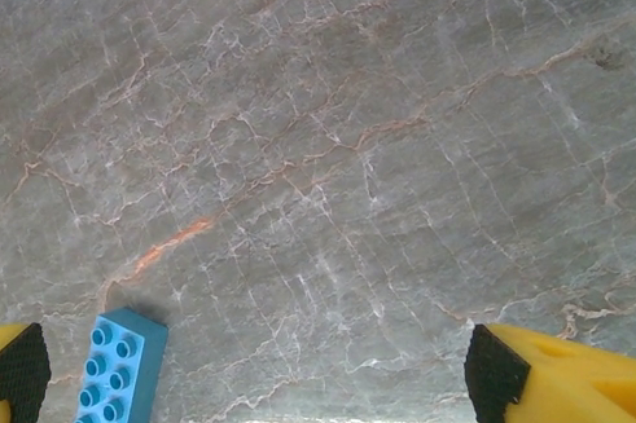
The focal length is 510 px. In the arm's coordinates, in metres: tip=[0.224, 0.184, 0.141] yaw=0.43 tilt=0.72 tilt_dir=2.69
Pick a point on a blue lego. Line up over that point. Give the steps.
Blue lego: at (121, 379)
Where the gripper would land: (409, 266)
Offset right in the image ~ -0.130 m
Offset up in the image ~ -0.058 m
Image right, in the arm's axes = (cos(yaw), sin(yaw)) = (cos(0.43), sin(0.43)) = (0.909, 0.417)
Image up, in the arm's axes = (-sin(yaw), cos(yaw)) = (-0.417, 0.909)
Move = offset right * image right + offset up * image up = -0.130 * (0.909, 0.417) + (-0.058) * (-0.417, 0.909) = (-0.094, -0.107) m
Goal = tip + move = (0.224, 0.184) + (-0.094, -0.107) = (0.130, 0.077) m
Distance to move = sqrt((-0.094)**2 + (-0.107)**2) = 0.142 m
Already lined up (within 0.02 m)? 0.142 >= 0.02, so no
